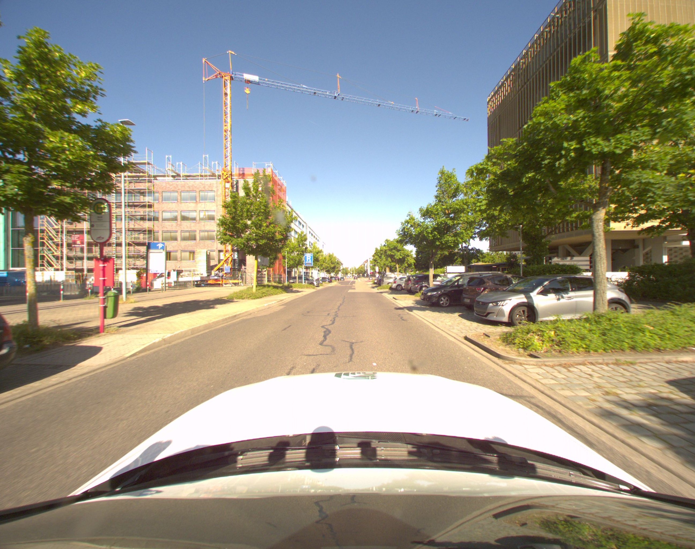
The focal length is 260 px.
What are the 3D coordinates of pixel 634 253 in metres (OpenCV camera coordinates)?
(31.55, -2.17, 29.07)

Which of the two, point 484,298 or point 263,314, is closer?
point 484,298

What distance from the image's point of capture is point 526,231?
19.2m

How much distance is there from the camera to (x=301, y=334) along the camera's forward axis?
21.9ft

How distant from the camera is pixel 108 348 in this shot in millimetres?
5462

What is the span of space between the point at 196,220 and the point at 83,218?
131ft

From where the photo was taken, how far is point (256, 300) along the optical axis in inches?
619

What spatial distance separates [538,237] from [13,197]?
2512 cm

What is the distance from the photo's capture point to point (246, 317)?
10.2 m

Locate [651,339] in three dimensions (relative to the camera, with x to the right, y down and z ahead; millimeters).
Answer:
(5510, 1202, 4787)

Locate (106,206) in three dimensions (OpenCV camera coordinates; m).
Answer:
(-6.47, -1.74, 6.85)

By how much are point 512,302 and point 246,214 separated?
51.0 ft

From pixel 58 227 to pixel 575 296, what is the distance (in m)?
60.2

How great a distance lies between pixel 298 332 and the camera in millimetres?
7029

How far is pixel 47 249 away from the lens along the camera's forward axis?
1576 inches

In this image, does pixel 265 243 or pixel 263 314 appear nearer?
pixel 263 314

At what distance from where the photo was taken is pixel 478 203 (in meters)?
6.46

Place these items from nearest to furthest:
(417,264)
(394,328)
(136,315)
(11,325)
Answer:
(11,325)
(394,328)
(136,315)
(417,264)

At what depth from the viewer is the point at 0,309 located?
12.1 feet

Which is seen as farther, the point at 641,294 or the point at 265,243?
the point at 265,243

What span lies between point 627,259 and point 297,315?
39295mm

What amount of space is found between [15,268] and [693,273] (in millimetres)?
71023

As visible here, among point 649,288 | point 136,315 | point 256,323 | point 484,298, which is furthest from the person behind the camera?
point 649,288
